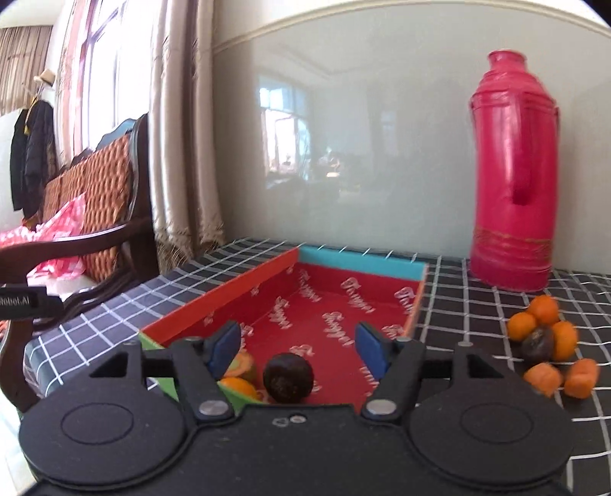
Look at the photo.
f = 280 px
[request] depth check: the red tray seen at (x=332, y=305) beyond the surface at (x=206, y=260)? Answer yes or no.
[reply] No.
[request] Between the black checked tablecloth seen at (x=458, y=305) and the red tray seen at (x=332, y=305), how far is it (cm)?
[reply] Roughly 15.9cm.
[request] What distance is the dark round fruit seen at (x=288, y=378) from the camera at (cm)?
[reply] Roughly 17.0cm.
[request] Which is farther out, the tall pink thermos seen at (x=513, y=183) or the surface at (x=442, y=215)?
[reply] The surface at (x=442, y=215).
